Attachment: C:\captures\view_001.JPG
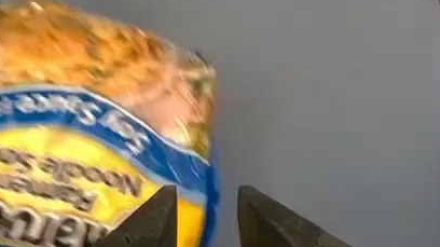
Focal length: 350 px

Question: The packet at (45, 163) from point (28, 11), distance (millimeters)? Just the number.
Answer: 70

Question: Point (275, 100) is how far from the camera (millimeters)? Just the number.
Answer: 208

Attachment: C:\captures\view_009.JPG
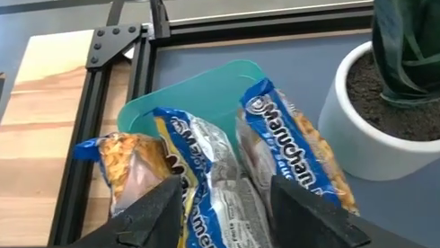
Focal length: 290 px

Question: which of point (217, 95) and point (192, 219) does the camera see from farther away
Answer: point (217, 95)

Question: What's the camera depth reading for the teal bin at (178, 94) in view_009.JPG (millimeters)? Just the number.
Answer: 250

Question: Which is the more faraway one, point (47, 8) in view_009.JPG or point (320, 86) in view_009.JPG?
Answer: point (47, 8) in view_009.JPG

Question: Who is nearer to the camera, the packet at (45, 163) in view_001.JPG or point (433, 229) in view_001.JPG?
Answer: packet at (45, 163) in view_001.JPG

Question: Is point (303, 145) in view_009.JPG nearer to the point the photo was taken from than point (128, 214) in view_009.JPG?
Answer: no

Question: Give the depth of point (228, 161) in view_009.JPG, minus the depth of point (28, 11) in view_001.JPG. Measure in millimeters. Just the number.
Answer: 44

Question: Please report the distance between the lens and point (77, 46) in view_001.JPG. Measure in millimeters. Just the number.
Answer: 141

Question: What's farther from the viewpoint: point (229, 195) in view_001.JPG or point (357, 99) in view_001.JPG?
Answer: point (357, 99) in view_001.JPG

